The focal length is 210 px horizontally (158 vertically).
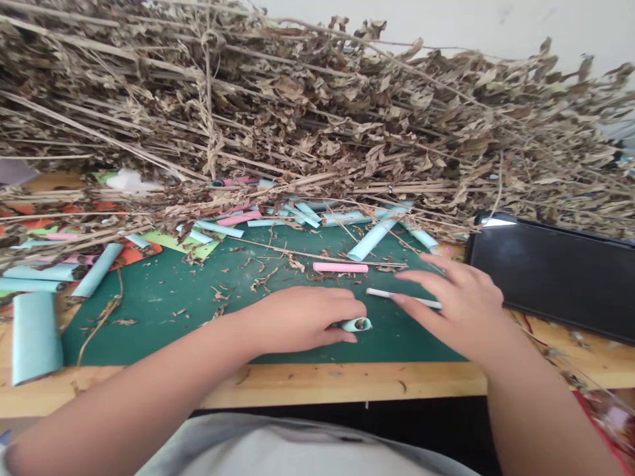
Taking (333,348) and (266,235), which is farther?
(266,235)

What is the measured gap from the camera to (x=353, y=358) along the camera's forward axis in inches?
8.96

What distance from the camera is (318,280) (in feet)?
0.898

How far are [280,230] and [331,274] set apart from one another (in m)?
0.116

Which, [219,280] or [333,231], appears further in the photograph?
[333,231]

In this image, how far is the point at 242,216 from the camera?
1.002 feet

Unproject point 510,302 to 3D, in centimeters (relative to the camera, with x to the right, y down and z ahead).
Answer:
(25.0, 11.2, 30.8)

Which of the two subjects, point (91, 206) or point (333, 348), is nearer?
point (333, 348)

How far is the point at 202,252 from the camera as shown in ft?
0.883

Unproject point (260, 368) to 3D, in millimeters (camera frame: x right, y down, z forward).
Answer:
(-58, 174, 204)

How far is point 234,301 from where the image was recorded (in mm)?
235

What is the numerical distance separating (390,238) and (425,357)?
0.199 metres

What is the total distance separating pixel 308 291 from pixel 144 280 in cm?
20.6

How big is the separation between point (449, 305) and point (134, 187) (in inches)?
17.49

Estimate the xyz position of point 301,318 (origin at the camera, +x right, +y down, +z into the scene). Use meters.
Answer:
(-0.014, 0.087, 0.169)

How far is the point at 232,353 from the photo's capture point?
0.154 meters

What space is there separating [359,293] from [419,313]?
76mm

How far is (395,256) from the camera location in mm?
325

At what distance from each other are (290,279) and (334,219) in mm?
133

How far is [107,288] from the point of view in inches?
8.59

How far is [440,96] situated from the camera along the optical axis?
0.268m
